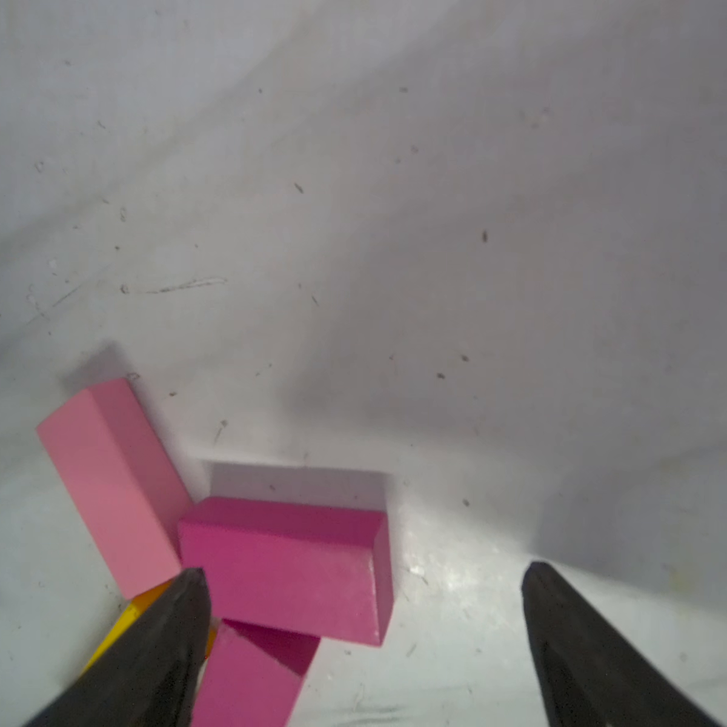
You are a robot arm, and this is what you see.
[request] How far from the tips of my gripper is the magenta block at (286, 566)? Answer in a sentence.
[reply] That's about 0.026m.
